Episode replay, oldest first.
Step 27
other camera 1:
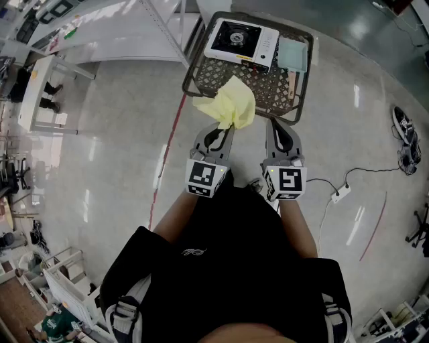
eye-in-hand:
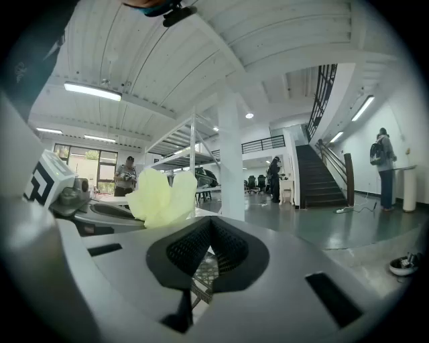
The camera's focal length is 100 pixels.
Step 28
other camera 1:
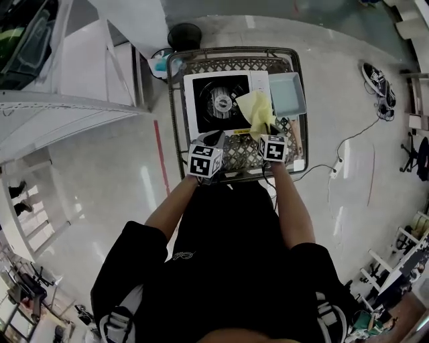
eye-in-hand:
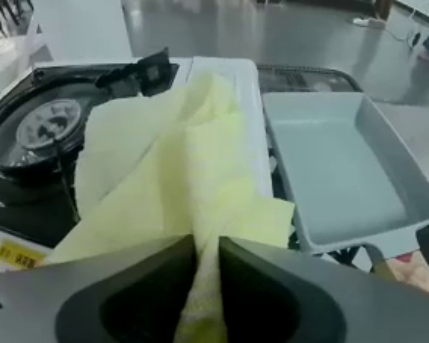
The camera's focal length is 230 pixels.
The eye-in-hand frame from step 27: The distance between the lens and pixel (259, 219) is 2.10 m.
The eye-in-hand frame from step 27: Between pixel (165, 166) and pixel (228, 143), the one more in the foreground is pixel (228, 143).
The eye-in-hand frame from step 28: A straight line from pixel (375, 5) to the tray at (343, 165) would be 3.08 m long.
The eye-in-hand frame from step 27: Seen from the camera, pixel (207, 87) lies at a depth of 1.65 m.
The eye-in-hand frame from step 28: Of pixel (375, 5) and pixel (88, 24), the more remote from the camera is pixel (375, 5).
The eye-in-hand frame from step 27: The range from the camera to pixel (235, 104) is 1.46 m.
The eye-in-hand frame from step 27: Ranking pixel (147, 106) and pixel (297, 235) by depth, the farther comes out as pixel (147, 106).
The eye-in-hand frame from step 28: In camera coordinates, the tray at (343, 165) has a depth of 0.25 m.
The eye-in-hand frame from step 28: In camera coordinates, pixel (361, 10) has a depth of 1.96 m.
